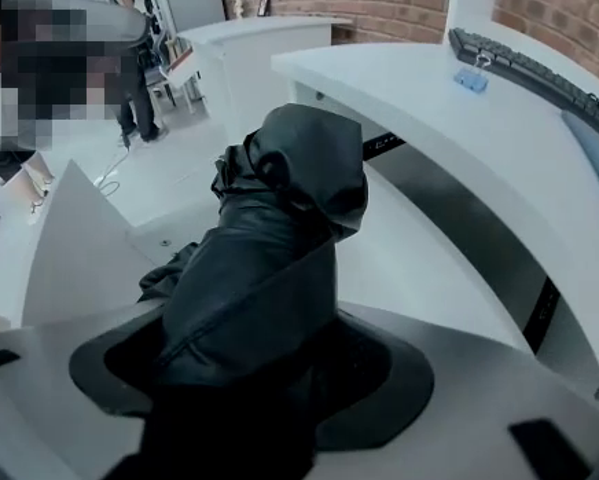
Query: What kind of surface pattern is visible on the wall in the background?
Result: Rows of bricks
Query: Report the point-to-point distance between the point at 344,32 and the point located at 279,244. (Unit: centimeters)
Result: 106.4 cm.
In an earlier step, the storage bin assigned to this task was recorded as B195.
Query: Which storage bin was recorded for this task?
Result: The storage bin recorded for this task was B195.
Query: For the point at 224,138 and the point located at 279,244, whose distance to the camera is larger?
Result: The point at 224,138.
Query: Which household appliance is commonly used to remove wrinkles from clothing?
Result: A clothes iron
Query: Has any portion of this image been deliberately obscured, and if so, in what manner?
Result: Yes, an area at the upper left has been pixelated.
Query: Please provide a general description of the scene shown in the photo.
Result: A dark, glossy, creased object stands prominently in the foreground, surrounded by white furniture. A keyboard and a blue binder clip rest on a white surface to the right. A person's dark-clad legs are visible in the background at the left, and a wall stands at the rear.
